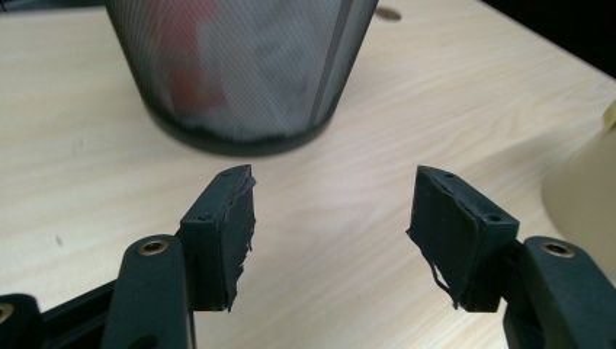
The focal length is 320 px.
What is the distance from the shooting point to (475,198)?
0.268ft

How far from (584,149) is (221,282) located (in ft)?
1.052

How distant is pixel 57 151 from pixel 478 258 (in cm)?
28.3

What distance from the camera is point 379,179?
0.273m

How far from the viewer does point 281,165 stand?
26.5cm

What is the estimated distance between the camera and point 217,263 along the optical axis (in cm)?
7.2

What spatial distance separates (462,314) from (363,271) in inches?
2.80

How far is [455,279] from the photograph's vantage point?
81mm

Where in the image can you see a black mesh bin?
[240, 71]

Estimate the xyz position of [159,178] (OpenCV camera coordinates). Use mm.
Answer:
(-112, 3, 236)

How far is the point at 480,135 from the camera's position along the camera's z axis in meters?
0.338

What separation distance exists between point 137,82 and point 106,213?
10.1 cm

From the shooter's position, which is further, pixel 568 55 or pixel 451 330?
pixel 568 55

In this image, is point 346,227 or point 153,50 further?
point 346,227

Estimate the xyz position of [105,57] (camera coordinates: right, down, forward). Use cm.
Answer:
(-20.3, -11.7, 31.3)

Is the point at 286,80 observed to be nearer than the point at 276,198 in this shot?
Yes

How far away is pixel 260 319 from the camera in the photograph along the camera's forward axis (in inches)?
7.40

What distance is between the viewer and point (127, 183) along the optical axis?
0.229 meters
